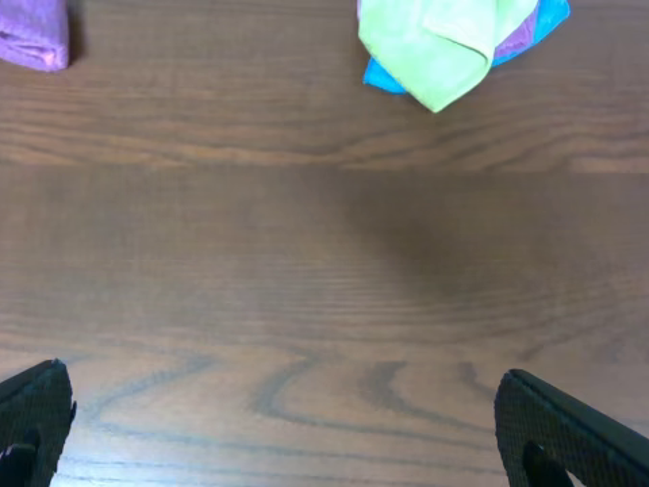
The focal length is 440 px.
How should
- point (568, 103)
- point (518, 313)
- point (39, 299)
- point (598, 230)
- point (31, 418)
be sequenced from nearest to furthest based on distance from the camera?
point (31, 418), point (39, 299), point (518, 313), point (598, 230), point (568, 103)

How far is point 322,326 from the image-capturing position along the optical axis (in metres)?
0.375

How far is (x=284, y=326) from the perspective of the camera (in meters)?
0.371

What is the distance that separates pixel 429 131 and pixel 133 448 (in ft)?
1.277

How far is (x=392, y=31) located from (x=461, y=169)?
0.496 feet

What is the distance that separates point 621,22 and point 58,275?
0.645 metres

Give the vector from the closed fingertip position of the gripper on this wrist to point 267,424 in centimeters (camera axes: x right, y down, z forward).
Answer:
(-3.6, 10.9, 25.1)

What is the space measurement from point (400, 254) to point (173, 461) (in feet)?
0.835

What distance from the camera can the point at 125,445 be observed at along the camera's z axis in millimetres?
328

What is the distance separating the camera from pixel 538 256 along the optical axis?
41.7cm

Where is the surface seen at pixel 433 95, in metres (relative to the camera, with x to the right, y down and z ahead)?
(0.106, -0.145, 0.442)

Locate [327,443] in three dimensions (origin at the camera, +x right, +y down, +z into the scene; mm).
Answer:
(2, 157, 347)

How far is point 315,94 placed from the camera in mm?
448

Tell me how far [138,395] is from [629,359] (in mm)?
411

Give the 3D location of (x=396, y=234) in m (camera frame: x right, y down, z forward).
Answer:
(0.065, -0.008, 0.409)

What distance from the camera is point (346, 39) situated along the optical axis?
474 mm

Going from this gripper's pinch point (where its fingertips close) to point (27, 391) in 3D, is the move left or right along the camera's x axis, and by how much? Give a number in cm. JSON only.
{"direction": "left", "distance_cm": 4.5}

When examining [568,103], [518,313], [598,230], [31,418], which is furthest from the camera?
[568,103]

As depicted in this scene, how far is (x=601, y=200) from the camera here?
0.443 meters

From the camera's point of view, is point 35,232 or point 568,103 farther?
point 568,103

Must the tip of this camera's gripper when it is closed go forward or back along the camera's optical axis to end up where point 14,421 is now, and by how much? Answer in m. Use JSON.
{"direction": "back", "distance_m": 0.024}

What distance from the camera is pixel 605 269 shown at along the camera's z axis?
42.0 cm

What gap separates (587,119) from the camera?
472 millimetres

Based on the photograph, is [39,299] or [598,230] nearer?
[39,299]

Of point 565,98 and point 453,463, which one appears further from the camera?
point 565,98

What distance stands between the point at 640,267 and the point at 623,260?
0.015 m

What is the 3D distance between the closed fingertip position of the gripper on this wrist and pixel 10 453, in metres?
0.052
